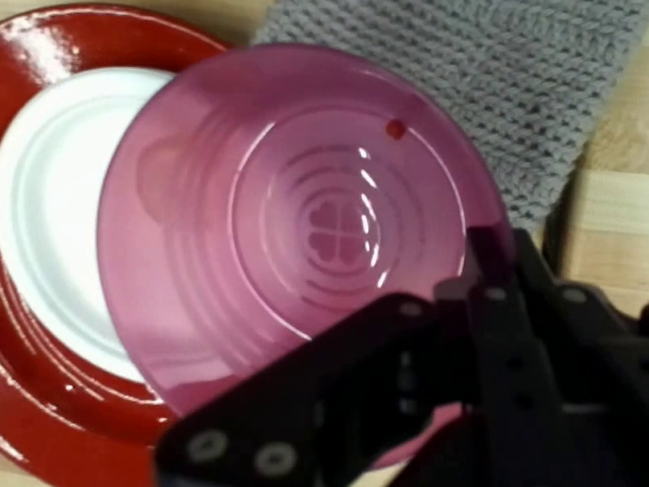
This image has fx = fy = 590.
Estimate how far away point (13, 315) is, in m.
0.301
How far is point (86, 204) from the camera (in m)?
0.276
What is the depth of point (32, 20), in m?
0.250
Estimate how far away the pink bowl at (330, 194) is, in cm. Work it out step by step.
Actual span ≈ 12.3 cm
Edges: (102, 281), (449, 118)
Apparent span = √((449 - 102)² + (281 - 118)²) = 383 px
Depth = focal length · actual span / apparent span = 590 · 12.3 / 383 = 18.9 cm
